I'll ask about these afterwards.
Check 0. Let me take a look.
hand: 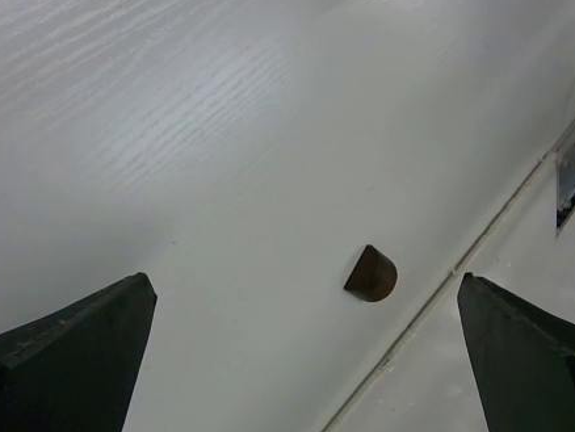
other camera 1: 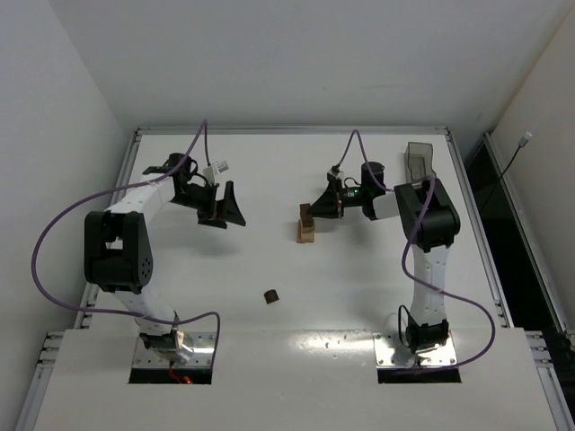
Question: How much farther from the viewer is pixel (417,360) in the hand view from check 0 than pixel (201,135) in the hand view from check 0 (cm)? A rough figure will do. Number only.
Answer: 20

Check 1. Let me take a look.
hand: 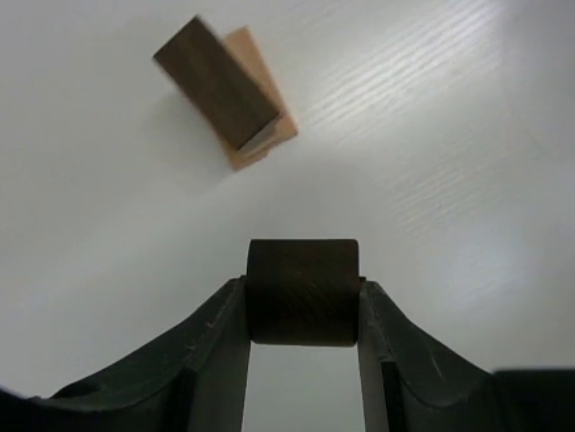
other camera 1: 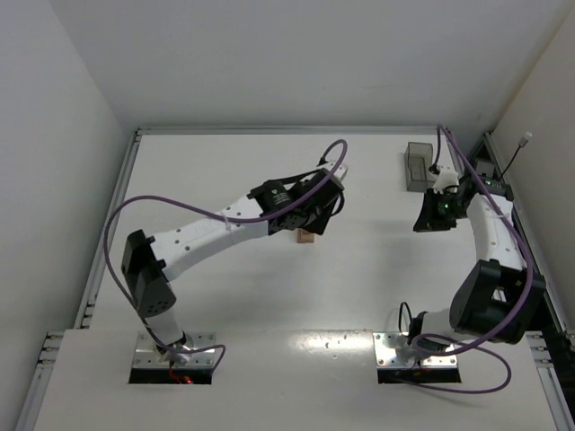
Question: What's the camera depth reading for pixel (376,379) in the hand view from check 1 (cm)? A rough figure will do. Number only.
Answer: 9

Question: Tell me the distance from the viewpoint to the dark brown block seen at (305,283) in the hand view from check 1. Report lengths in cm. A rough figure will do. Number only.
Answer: 14

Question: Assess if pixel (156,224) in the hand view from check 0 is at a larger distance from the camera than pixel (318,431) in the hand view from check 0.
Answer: No

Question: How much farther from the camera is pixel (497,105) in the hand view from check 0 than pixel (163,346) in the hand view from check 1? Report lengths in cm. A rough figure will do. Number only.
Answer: 32

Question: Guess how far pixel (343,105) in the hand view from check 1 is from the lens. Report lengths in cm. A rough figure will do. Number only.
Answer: 34

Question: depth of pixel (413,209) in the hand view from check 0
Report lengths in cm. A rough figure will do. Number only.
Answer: 37

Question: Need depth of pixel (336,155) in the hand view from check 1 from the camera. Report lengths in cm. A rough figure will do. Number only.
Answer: 35

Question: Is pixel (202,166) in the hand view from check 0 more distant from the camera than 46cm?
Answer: No

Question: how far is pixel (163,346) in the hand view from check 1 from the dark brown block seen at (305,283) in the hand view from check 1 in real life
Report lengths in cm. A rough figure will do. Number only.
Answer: 5

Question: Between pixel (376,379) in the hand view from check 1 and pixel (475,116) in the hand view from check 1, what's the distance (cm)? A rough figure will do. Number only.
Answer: 28

